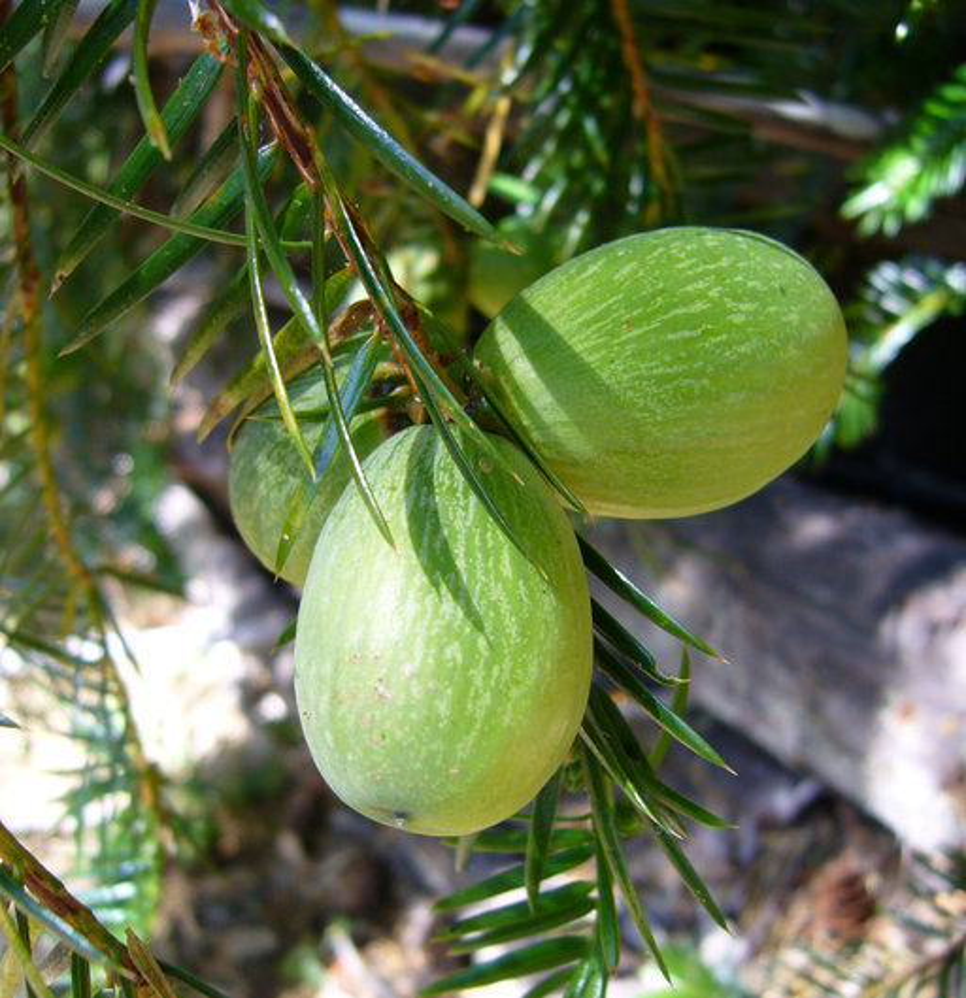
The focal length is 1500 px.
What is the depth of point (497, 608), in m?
0.12
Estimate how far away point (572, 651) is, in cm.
12.1
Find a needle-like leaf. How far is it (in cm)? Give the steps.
Pixel: (144, 159)
Endpoints: (57, 280), (217, 59)
Apparent size = sqrt((217 - 57)^2 + (280 - 59)^2) = 273 px
Real size: about 2.3 cm
Depth = focal length * real size / apparent size = 1500 * 2.3 / 273 = 12.6 cm
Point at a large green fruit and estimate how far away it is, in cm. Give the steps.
Pixel: (442, 642)
Endpoints: (434, 834), (438, 434)
Apparent size = sqrt((438 - 434)^2 + (834 - 434)^2) = 400 px
Real size: about 3.2 cm
Depth = focal length * real size / apparent size = 1500 * 3.2 / 400 = 12.0 cm
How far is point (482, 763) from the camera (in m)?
0.12
